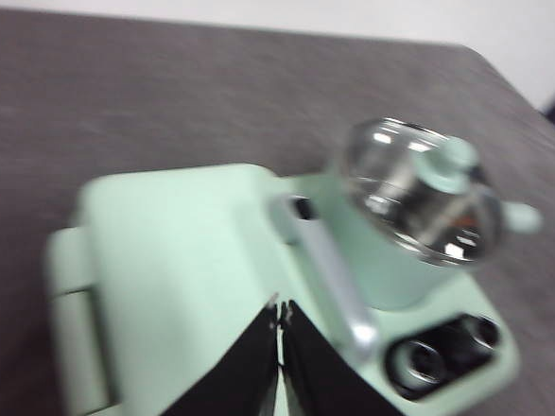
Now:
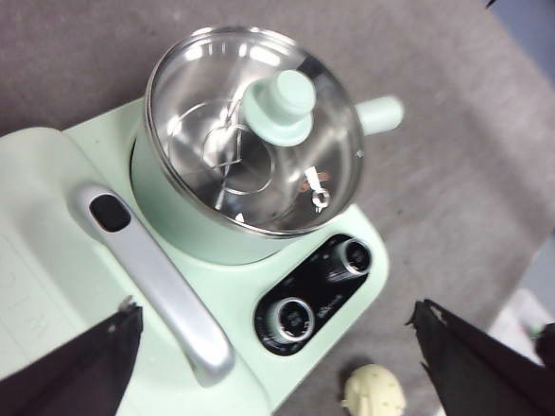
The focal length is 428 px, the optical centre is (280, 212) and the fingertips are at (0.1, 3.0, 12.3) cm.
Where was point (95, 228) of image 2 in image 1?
[289, 220]
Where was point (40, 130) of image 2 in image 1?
[253, 166]
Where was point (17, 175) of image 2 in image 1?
[235, 186]
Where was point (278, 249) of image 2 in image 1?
[417, 298]
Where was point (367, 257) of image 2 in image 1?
[496, 335]
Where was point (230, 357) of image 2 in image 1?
[374, 342]
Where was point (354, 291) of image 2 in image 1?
[482, 366]
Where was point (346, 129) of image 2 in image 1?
[483, 198]
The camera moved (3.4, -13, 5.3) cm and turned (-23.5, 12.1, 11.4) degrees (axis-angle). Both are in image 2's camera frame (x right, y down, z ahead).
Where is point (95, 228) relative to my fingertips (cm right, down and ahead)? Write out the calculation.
In image 1: (289, 220)
Lens distortion: small
With the camera's turn undone = (289, 220) rotated by (23.5, -12.1, -11.4) degrees = (176, 42)
Shift in y = 42 - 228 = -186 px
Pixels from centre = 42 - 212 = -170 px
Depth = (focal length * move down - pixels from centre * move ahead) / shift = (428 * (-13) - (-170) * 5.3) / (-186) = (-5564 - (-901)) / (-186) = -4663 / (-186) = 25.1 cm
Right of the camera: about -10.7 cm
Down from the camera: about 0.9 cm
From the fingertips = (right, down, depth) - fingertips = (-10.7, 0.9, 25.1) - (0.1, 3.0, 12.3) = (-10.8, -2.1, 12.8) cm
Between the fingers? no
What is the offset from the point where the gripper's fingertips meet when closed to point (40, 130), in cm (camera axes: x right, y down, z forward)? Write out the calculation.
In image 1: (253, 166)
Lens distortion: small
With the camera's turn undone = (253, 166) rotated by (23.5, -12.1, -11.4) degrees = (118, -19)
Shift in y = -19 - 130 = -149 px
Pixels from centre = -19 - 212 = -231 px
Depth = (focal length * move down - pixels from centre * move ahead) / shift = (428 * (-13) - (-231) * 5.3) / (-149) = (-5564 - (-1224.3)) / (-149) = -4339.7 / (-149) = 29.1 cm
Right of the camera = (x - centre x) * depth / focal length = (40 - 280) * 29.1 / 428 = -16.3 cm
Down from the camera = (y - centre y) * depth / focal length = (130 - 212) * 29.1 / 428 = -5.6 cm
From the fingertips = (right, down, depth) - fingertips = (-16.3, -5.6, 29.1) - (0.1, 3.0, 12.3) = (-16.4, -8.6, 16.8) cm
Between the fingers? no
